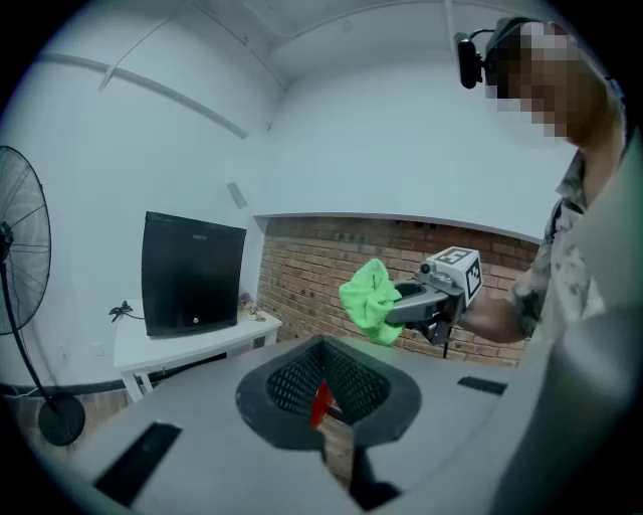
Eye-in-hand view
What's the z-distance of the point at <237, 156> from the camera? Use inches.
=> The depth is 41.9 inches.
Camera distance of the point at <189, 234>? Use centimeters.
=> It's roughly 45.5 centimeters from the lens.
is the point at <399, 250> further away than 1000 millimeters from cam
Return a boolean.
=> False
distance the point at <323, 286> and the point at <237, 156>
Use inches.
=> Looks like 51.0 inches.
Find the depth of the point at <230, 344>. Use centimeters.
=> That's 55.8 centimeters.
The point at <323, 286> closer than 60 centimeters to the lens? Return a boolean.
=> False
